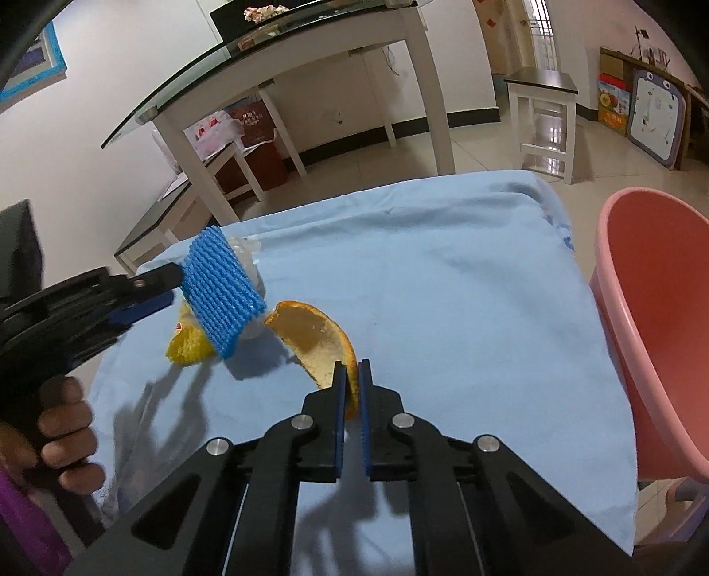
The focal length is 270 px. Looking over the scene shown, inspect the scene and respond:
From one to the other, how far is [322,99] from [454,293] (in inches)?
68.33

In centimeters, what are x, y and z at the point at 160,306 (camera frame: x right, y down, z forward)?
(-15.1, 0.5, 17.7)

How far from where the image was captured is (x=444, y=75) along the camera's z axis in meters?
1.215

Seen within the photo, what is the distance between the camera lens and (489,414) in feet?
0.348

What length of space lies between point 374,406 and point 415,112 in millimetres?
1863

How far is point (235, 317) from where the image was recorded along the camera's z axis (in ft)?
0.499

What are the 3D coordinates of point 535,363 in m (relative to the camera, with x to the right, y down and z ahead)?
(0.090, 0.031, 0.110)

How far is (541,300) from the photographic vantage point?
127mm

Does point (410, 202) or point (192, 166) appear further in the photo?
point (192, 166)

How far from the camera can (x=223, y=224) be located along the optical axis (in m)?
0.682

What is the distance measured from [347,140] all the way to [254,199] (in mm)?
722

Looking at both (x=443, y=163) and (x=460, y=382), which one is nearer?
(x=460, y=382)

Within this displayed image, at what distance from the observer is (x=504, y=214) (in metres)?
0.174

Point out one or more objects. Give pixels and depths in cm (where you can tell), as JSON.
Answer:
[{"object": "curved orange peel", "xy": [310, 337], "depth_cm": 14.6}, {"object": "pink basin", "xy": [656, 310]}, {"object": "blue net", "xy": [217, 288]}, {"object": "small stool", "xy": [540, 115]}, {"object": "yellow net", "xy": [186, 346]}]

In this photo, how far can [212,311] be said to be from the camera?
161 millimetres

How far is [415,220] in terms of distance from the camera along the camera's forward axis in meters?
0.199

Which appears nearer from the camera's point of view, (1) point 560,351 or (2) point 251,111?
(1) point 560,351

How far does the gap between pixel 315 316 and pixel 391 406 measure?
0.068 metres
